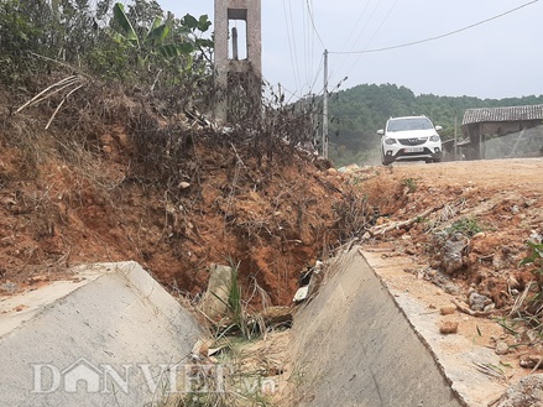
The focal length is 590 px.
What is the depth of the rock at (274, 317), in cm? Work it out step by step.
Endpoints: (259, 315), (293, 313)
Actual size: about 35.7 cm
Apparent size = sqrt((293 - 259)^2 + (315 - 313)^2) = 34 px
Distance = focal length * actual size / apparent size = 590 * 35.7 / 34 = 619.5 cm
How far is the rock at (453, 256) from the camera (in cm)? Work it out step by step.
Endpoints: (459, 232), (449, 274)
Actual size: about 31.3 cm
Apparent size = sqrt((459 - 449)^2 + (274 - 232)^2) = 43 px
Distance = focal length * actual size / apparent size = 590 * 31.3 / 43 = 429.5 cm
